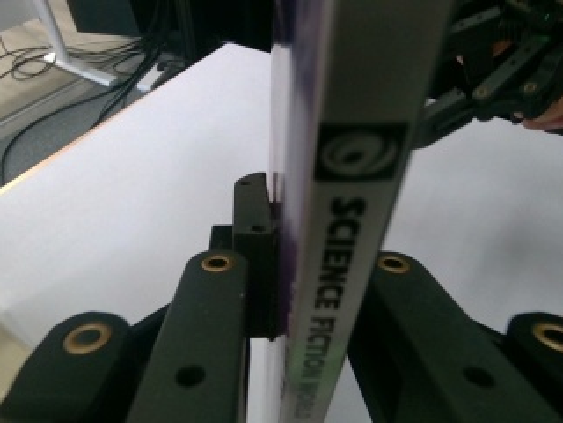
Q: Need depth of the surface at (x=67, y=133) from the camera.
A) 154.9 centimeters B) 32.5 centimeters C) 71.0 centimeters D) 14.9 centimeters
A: A) 154.9 centimeters
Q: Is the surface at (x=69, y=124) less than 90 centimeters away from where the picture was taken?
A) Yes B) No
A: B) No
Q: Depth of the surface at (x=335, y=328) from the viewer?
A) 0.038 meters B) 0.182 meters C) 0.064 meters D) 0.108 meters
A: C) 0.064 meters
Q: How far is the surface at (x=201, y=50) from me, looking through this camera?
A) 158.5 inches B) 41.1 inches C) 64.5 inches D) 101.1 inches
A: C) 64.5 inches
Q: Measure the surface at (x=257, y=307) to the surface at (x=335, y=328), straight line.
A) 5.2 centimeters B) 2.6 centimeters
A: B) 2.6 centimeters
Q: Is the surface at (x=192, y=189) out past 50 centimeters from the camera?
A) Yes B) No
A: B) No
